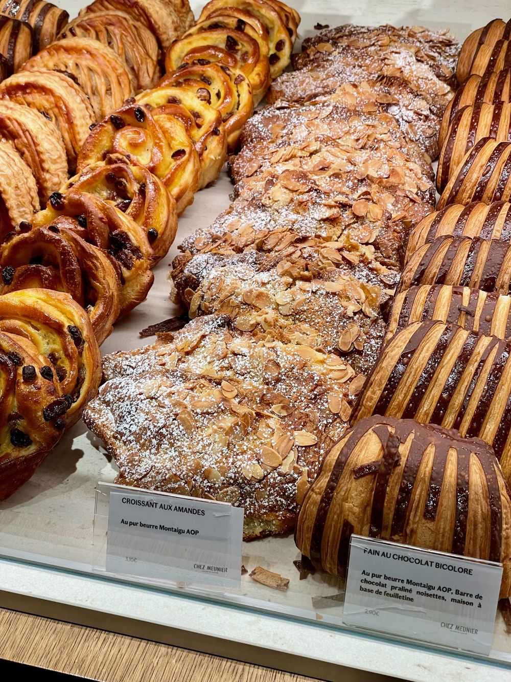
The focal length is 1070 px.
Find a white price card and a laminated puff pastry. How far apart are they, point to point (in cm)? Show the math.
White price card: at (422, 594), depth ≈ 52.3 cm
Laminated puff pastry: at (224, 418), depth ≈ 63.7 cm
Gap in the image plane ≈ 12.6 cm
Depth gap = 63.7 − 52.3 = 11.4 cm
Total distance = √(gap in the image plane² + depth gap²) = √(12.6² + 11.4²) = 17.0 cm
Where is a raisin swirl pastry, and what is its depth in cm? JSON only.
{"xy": [107, 239], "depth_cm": 74.2}
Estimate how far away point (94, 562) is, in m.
0.58
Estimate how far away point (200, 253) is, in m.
0.78
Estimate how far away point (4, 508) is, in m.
0.63
